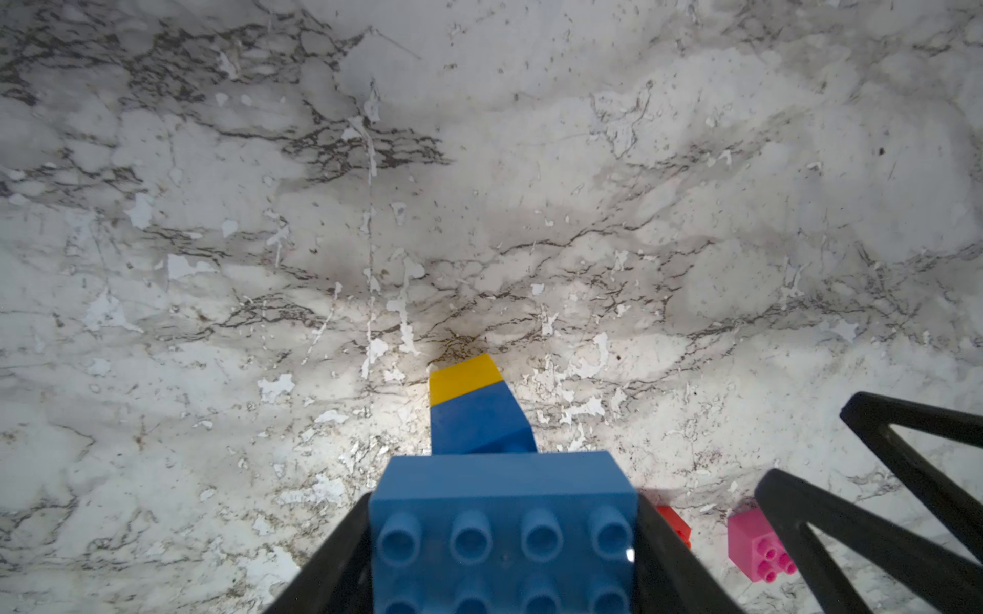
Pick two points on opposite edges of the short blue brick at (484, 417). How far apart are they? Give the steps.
Real size ≈ 3.4 cm
Opposite edges: (431, 419), (524, 416)
Apparent size = √((524 − 431)² + (419 − 416)²) = 93 px
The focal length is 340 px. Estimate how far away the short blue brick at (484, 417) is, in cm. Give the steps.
Depth = focal length × real size / apparent size = 340 × 3.4 / 93 = 12.4 cm
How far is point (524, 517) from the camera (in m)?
0.069
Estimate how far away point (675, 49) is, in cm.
17.2
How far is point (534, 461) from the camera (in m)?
0.081
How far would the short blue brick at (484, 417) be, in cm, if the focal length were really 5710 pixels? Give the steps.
Depth = focal length × real size / apparent size = 5710 × 3.4 / 93 = 208.8 cm
